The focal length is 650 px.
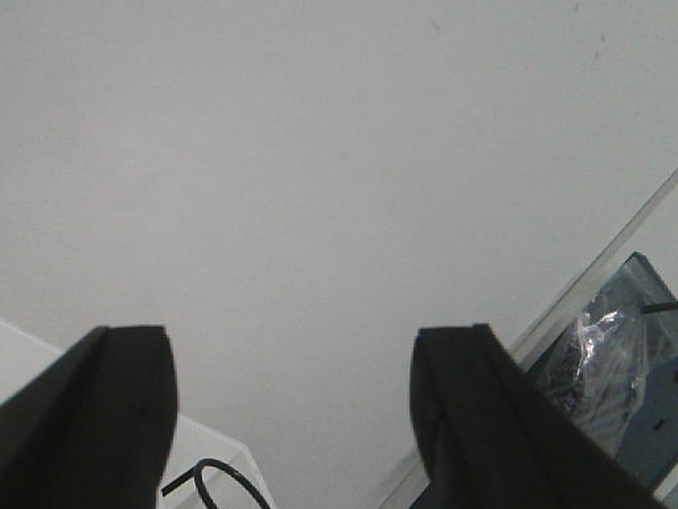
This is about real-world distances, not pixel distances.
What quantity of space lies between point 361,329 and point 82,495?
2.131 ft

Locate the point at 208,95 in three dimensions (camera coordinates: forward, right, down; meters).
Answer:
(0.537, -0.111, -0.134)

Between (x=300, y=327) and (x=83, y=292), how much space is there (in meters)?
0.225

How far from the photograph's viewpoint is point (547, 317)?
33.40 inches

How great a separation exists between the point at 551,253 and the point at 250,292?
38.7 centimetres

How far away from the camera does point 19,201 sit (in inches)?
19.66

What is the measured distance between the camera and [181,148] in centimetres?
54.5

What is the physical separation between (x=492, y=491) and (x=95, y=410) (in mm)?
55

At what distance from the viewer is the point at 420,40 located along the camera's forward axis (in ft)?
2.004

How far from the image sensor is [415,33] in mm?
605

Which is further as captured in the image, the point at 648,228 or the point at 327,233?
the point at 648,228

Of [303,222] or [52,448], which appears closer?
[52,448]

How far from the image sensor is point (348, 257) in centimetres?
67.4

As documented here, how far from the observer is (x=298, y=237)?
0.636 m

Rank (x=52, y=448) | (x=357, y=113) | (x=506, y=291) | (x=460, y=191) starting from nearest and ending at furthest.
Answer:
(x=52, y=448), (x=357, y=113), (x=460, y=191), (x=506, y=291)

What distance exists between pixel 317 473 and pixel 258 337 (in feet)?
0.704

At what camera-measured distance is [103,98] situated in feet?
1.635

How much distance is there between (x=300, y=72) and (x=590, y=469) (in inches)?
20.37

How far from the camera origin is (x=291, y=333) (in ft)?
2.229

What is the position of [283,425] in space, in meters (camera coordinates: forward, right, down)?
(0.724, -0.062, 0.186)

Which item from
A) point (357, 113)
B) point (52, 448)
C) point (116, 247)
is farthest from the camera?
point (357, 113)

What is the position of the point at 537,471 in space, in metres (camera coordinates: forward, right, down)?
(0.091, 0.026, 0.028)

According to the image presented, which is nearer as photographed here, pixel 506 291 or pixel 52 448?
pixel 52 448
